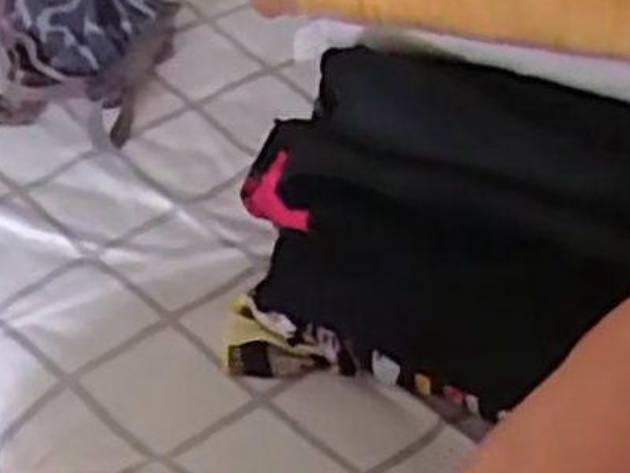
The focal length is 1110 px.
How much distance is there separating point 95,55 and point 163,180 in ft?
0.302

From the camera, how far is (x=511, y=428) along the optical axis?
1.220 feet

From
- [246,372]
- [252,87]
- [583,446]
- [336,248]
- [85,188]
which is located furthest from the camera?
[252,87]

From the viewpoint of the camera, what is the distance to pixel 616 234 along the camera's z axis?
1.779 ft

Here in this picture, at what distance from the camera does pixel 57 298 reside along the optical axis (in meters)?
0.603

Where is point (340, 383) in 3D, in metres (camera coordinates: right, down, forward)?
(0.014, 0.078, 0.587)

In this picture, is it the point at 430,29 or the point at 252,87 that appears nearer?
the point at 430,29

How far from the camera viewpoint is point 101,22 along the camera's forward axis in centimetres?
71.6

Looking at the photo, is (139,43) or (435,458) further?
(139,43)

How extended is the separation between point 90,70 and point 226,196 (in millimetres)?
121

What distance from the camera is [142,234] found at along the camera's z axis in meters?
0.641

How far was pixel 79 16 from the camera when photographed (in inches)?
27.92

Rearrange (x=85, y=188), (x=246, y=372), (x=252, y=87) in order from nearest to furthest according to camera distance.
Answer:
(x=246, y=372)
(x=85, y=188)
(x=252, y=87)

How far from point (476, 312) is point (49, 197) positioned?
0.265m

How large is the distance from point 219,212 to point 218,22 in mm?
188

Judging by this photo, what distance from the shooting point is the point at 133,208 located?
0.651 meters

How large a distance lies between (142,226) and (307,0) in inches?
6.59

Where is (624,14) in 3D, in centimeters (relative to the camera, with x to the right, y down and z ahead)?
(14.9, -10.6, 54.2)

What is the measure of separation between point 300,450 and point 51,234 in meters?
0.200

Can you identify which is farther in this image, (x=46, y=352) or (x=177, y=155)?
(x=177, y=155)

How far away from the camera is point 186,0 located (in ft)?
2.607

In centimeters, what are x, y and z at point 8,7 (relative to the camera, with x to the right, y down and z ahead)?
(-19.4, -14.5, 70.8)

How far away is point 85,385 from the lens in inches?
22.31
